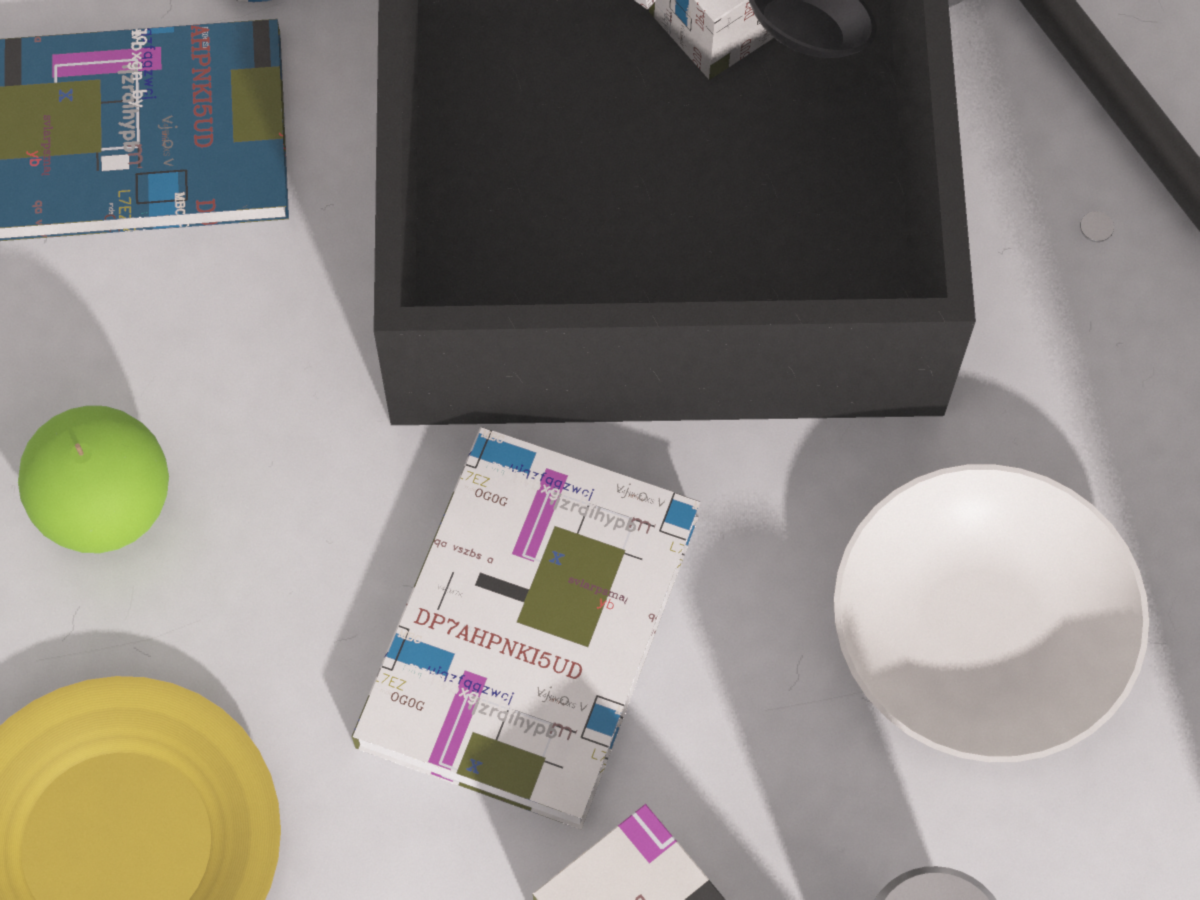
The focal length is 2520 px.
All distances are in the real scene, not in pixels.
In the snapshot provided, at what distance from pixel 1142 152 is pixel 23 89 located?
2.070 ft

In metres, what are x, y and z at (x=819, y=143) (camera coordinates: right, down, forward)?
(0.124, -0.174, 1.427)

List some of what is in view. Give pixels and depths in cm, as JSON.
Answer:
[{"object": "bowl", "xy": [991, 613], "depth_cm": 132.0}]

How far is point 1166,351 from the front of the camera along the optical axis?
138.2cm

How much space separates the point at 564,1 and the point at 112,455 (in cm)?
39.2

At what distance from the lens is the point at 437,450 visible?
1.358 m

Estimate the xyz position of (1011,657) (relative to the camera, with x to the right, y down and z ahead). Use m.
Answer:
(0.214, 0.108, 1.310)

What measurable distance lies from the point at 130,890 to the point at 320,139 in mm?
438

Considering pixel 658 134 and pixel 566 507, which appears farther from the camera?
pixel 658 134

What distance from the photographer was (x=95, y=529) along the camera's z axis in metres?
1.284

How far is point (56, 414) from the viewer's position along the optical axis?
4.477ft

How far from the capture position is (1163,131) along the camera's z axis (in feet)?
4.613

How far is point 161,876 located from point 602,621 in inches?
10.10

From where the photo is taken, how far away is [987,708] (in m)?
1.300

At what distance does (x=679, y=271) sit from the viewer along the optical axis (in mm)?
1396

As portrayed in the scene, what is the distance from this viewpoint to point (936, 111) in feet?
4.270
